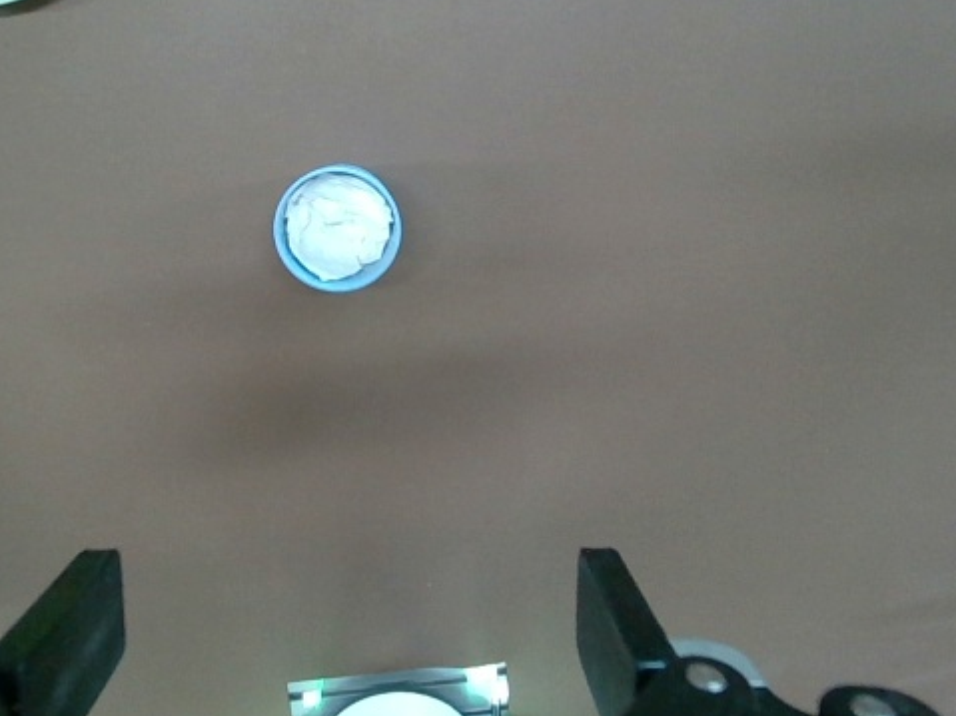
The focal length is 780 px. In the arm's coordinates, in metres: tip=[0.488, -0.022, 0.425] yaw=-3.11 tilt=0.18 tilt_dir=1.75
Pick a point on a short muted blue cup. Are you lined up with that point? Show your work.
Short muted blue cup: pixel (376, 270)
Going straight down, the gripper lands at: (370, 225)
Offset right in the picture: about 0.003 m
Offset up in the picture: about -0.029 m
Picture right, in the arm's axes = (cos(yaw), sin(yaw)) = (cos(-3.11), sin(-3.11)) = (-1.000, -0.032)
Picture up, in the arm's axes = (-sin(yaw), cos(yaw)) = (0.032, -1.000)
Move = offset right * picture right + offset up * picture up = 0.003 * (-1.000, -0.032) + (-0.029) * (0.032, -1.000) = (-0.004, 0.029) m
New position = tip + move = (0.488, -0.022) + (-0.004, 0.029) = (0.484, 0.007) m
Distance to move = sqrt((-0.004)^2 + 0.029^2) = 0.029 m
Lined up (within 0.02 m)? 0.029 >= 0.02, so no
